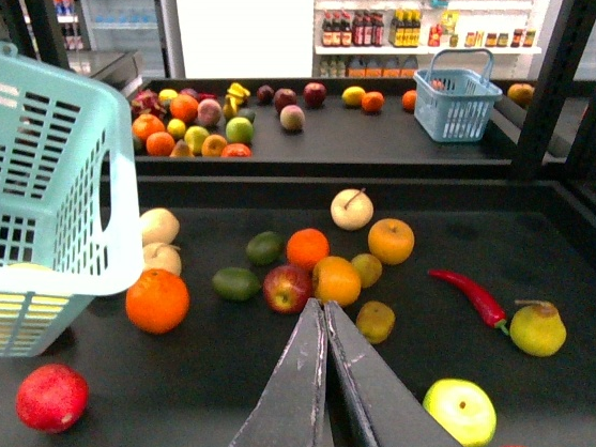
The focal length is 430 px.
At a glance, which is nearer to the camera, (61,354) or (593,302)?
(61,354)

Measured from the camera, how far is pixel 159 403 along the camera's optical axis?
1.834 feet

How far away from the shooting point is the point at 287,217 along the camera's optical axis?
941 millimetres

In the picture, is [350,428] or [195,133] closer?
[350,428]

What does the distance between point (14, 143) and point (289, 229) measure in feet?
1.758

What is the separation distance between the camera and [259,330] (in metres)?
0.666

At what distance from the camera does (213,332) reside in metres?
0.663

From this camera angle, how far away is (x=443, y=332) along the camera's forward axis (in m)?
0.674

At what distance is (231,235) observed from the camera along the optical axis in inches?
34.63

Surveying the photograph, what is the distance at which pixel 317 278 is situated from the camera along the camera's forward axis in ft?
2.284

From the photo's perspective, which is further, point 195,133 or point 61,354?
point 195,133

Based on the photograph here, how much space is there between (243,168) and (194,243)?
0.849 feet

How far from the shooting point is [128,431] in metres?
0.526

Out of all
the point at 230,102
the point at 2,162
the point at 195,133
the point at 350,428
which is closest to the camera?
the point at 350,428

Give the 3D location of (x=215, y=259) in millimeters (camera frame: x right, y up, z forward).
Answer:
(-158, -69, 815)

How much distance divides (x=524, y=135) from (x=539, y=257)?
0.289 meters

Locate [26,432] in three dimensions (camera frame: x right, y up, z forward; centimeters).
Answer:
(-34.1, -26.3, 52.1)

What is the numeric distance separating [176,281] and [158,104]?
921 millimetres

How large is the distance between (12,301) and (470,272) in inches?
28.54

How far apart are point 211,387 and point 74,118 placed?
38.8 centimetres

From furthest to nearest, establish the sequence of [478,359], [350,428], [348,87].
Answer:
[348,87], [478,359], [350,428]

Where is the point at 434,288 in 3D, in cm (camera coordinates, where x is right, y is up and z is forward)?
(24.1, -11.4, 75.9)

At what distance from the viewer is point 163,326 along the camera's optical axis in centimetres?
63.4
